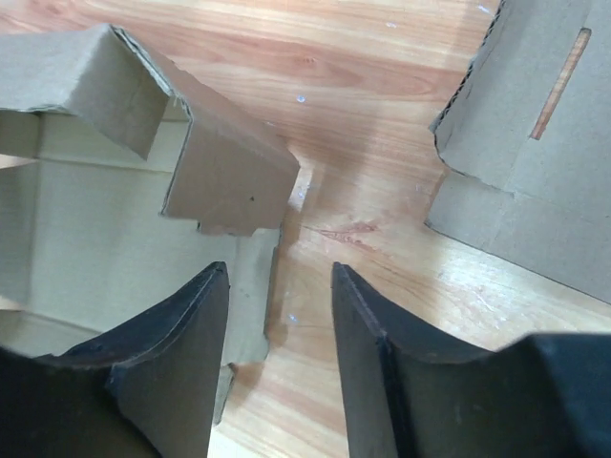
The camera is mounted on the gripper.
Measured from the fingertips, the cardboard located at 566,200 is 0.11 m away.
